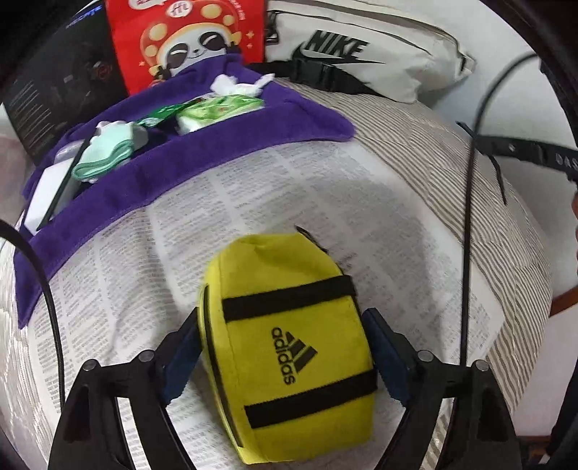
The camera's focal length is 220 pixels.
what depth is pixel (x=160, y=248) at
No need to be exact.
134 millimetres, roughly.
i need the depth for pixel (x=388, y=235)
No need to be exact.
Looks like 140 millimetres.
How far back from the lens is pixel (x=167, y=206)? No need to be exact.
Depth: 150 millimetres.
